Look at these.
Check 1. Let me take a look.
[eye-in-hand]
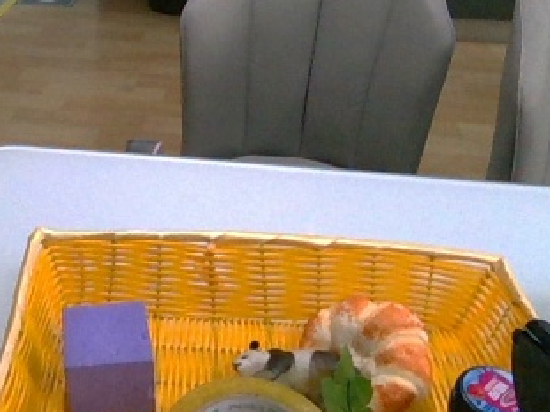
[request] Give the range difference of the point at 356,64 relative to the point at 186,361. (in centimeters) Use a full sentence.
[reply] The distance from the camera to the point at 356,64 exceeds that to the point at 186,361 by 59.0cm.
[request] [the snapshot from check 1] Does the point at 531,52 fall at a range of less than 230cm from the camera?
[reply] Yes.
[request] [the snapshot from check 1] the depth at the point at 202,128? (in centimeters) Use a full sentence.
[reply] The z-distance from the camera to the point at 202,128 is 117.7cm.
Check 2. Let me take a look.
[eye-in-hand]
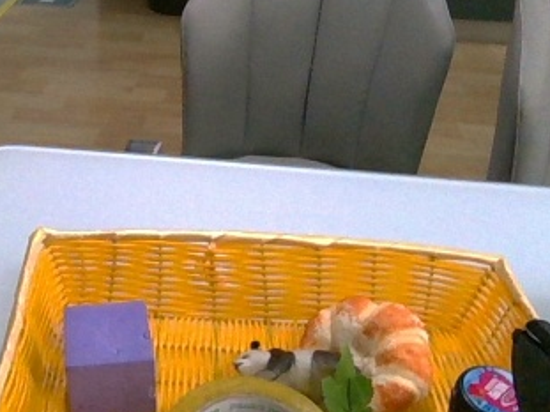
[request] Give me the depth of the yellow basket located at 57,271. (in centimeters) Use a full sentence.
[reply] The z-distance from the camera to the yellow basket located at 57,271 is 54.8cm.
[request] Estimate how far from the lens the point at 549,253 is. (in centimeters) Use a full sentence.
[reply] Measured from the camera, the point at 549,253 is 75.2cm away.
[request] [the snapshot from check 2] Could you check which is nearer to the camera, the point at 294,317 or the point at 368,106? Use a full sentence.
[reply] Between the point at 294,317 and the point at 368,106, the lens is nearest to the point at 294,317.
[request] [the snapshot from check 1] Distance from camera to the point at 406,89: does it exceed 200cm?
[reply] No.
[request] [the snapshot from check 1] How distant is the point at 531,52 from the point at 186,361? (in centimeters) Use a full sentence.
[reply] The segment joining the point at 186,361 and the point at 531,52 has a length of 73.7cm.
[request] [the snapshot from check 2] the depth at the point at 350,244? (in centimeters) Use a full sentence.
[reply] The distance between the lens and the point at 350,244 is 59.4cm.
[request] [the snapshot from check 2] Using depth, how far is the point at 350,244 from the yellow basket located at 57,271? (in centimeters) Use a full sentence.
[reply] The yellow basket located at 57,271 lies at a distance from the point at 350,244 of about 23.9cm.
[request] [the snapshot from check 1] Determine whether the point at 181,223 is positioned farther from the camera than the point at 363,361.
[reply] Yes.
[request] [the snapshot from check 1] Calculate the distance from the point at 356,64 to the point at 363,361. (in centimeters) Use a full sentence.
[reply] Between the point at 356,64 and the point at 363,361, the distance is 69.1cm.
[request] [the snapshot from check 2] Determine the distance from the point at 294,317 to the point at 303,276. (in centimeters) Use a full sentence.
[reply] Measured point to point, the point at 294,317 and the point at 303,276 are 3.5cm apart.
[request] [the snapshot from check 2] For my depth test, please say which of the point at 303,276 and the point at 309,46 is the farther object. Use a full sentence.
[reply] Out of the point at 303,276 and the point at 309,46, the one further from the camera is the point at 309,46.
